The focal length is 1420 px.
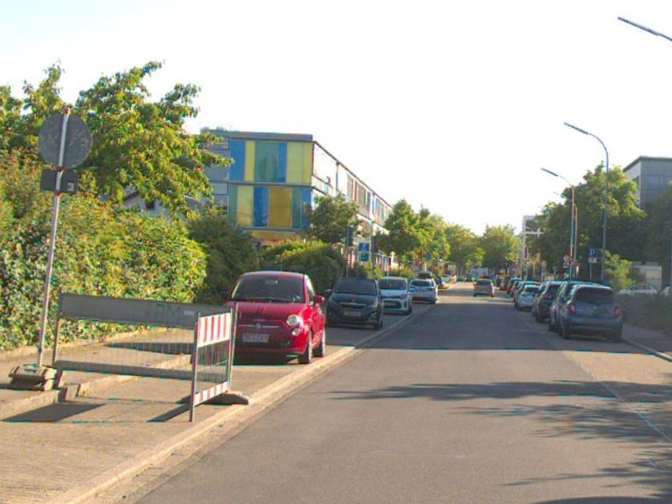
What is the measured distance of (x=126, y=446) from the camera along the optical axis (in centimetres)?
1240

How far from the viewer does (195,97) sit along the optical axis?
29940 mm

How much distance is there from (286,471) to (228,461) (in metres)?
0.69

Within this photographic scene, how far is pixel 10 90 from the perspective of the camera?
107ft

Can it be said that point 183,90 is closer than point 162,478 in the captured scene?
No

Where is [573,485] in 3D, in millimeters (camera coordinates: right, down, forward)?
(1776, 1670, 10514)

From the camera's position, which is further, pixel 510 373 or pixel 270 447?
pixel 510 373

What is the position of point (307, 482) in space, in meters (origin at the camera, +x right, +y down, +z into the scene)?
(-0.22, 1.68, 10.92)

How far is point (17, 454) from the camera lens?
1115 centimetres

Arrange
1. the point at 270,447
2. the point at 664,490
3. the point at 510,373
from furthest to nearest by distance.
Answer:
the point at 510,373, the point at 270,447, the point at 664,490

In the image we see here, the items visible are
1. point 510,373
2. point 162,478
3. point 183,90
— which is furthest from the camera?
point 183,90

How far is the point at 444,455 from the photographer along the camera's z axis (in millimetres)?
12380

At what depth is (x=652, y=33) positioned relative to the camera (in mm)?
41549

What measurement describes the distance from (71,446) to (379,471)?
2599 millimetres

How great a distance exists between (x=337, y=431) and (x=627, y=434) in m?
2.96

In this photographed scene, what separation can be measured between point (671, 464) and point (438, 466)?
2038 mm

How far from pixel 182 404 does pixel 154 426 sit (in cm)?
239

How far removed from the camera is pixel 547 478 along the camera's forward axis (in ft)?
35.6

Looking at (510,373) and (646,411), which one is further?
(510,373)

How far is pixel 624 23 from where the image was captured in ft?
137

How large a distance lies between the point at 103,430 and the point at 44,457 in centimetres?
235

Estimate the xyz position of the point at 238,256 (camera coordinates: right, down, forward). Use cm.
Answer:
(-246, 12, 3698)

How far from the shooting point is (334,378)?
21.3 m
